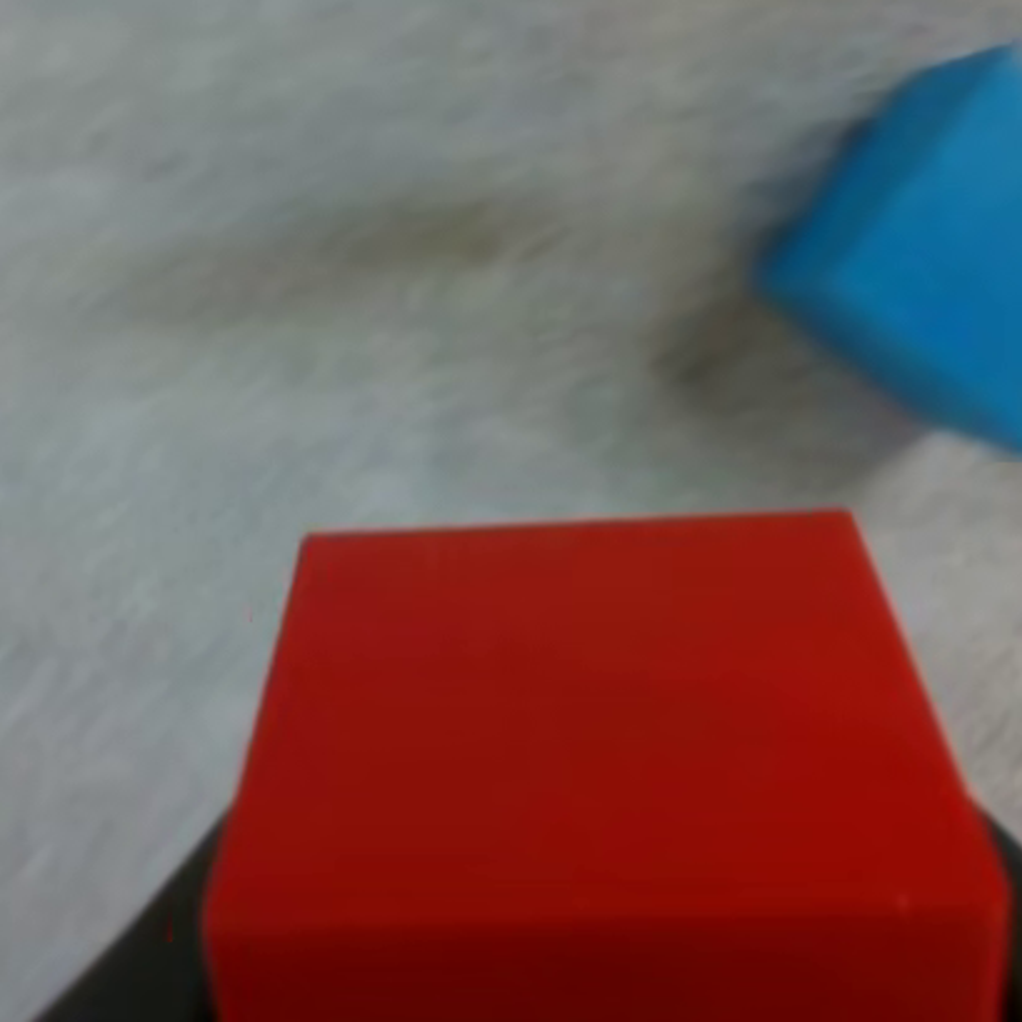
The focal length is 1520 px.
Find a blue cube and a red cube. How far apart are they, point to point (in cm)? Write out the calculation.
Blue cube: at (985, 251), depth: about 19.8 cm
Red cube: at (608, 763), depth: about 9.0 cm
Gap across the image: about 7.1 cm
Depth gap = 19.8 - 9.0 = 10.8 cm
Straight-line distance = sqrt(gap across the image^2 + depth gap^2) = sqrt(7.1^2 + 10.8^2) = 12.9 cm
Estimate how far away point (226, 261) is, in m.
0.224
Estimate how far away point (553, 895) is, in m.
0.081
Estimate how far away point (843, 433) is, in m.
0.239
